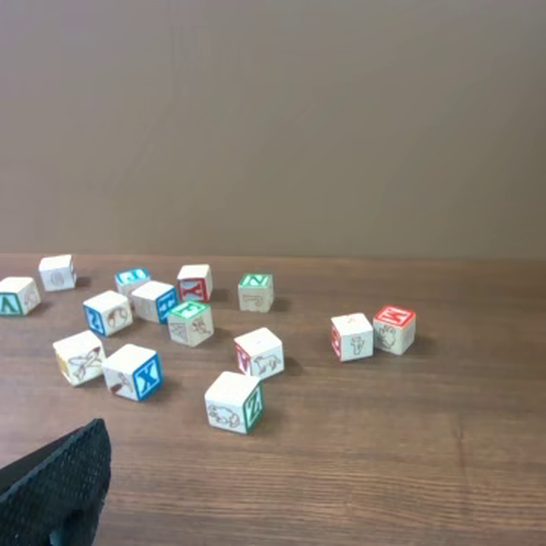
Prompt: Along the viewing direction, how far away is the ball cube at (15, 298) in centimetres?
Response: Approximately 49.3 cm.

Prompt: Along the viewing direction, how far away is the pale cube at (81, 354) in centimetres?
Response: Approximately 39.3 cm.

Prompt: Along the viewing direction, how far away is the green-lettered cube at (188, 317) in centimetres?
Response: Approximately 44.2 cm.

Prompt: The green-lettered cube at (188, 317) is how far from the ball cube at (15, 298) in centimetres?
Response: Approximately 20.0 cm.

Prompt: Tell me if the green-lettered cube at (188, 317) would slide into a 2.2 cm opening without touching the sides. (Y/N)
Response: N.

